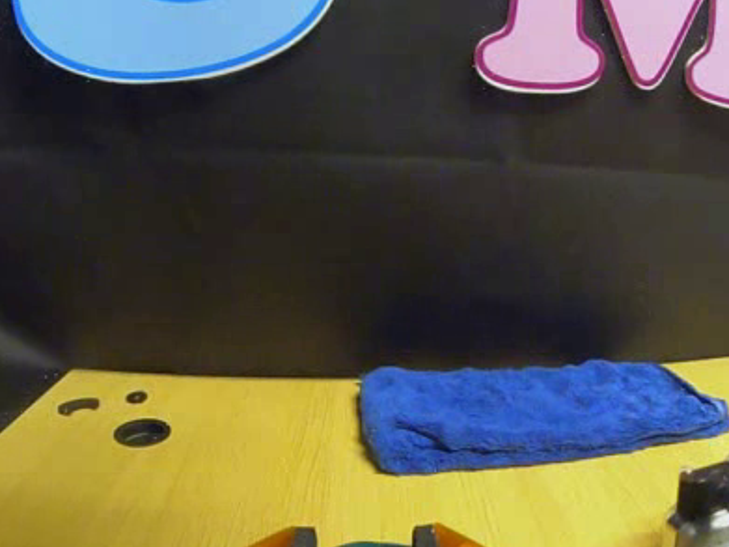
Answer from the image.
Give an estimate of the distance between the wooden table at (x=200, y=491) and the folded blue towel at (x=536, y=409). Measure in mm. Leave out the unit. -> 312
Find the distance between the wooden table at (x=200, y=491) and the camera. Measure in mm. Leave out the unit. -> 427
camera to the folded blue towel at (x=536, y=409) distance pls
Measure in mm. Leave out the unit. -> 540
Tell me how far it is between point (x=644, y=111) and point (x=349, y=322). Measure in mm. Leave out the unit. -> 362
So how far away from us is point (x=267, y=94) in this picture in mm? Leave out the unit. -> 469
